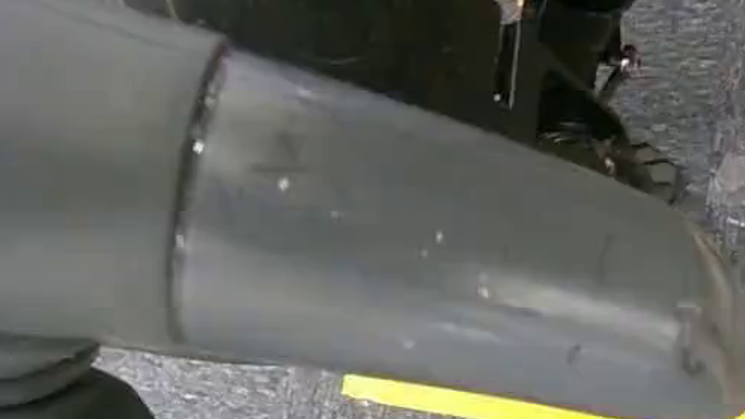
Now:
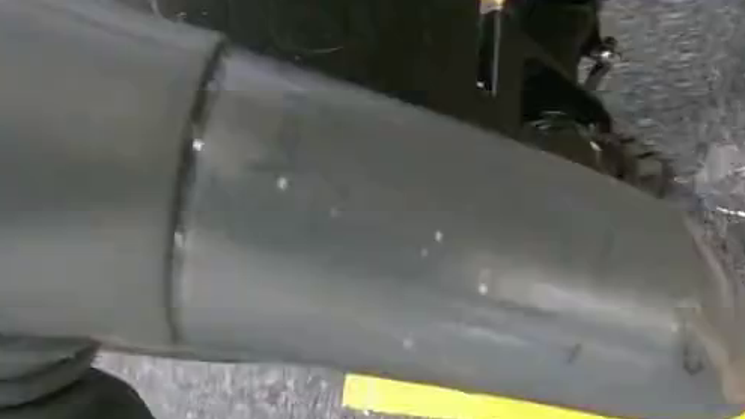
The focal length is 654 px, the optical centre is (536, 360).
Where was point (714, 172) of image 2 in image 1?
[726, 183]
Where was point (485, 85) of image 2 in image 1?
[502, 97]
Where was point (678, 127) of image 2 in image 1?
[692, 134]
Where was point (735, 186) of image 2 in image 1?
out of view
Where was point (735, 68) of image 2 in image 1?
out of view
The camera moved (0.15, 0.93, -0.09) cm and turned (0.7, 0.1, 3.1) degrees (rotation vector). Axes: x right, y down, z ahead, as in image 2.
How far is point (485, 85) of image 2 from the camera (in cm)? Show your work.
Match in image 1: (502, 97)
Lens distortion: small
Corrected for the turn = (502, 97) rotated by (-0.7, -0.1, -3.1) degrees = (487, 108)
Parallax in y = 108 − 85 = 23 px
Pixels from centre = 108 − 360 = -252 px
Depth = (focal length × move down − pixels from centre × move ahead) / parallax = (654 × 0.93 − (-252) × (-0.09)) / 23 = (608.22 − 22.68) / 23 = 585.54 / 23 = 25.5 cm
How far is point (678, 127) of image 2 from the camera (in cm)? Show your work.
Match in image 1: (692, 134)
Lens distortion: small
Corrected for the turn = (692, 134) rotated by (-0.7, -0.1, -3.1) degrees = (678, 135)
Parallax in y = 135 − 127 = 8 px, too small to triangulate
Depth by eye ≈ 72.0 cm
